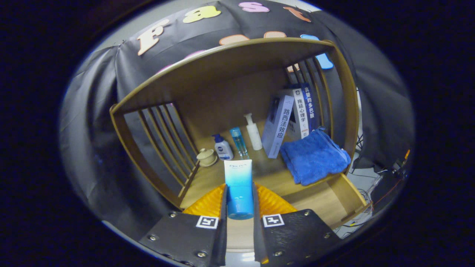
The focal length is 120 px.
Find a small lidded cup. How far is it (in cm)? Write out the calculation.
Location: (206, 157)
Opposite edges: (197, 160), (215, 153)
Apparent size = sqrt((215 - 197)^2 + (160 - 153)^2) = 19 px
True size ≈ 8.1 cm
Depth = focal length * true size / apparent size = 120 * 8.1 / 19 = 51.2 cm
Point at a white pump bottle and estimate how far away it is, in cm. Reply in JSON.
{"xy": [253, 132], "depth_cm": 49.5}
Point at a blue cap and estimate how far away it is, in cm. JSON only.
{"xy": [217, 138], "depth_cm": 46.9}
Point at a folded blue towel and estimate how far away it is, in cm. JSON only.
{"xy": [313, 155], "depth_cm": 28.2}
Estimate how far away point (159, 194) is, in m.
0.545
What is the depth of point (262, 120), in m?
0.528
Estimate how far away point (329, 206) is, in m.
0.241
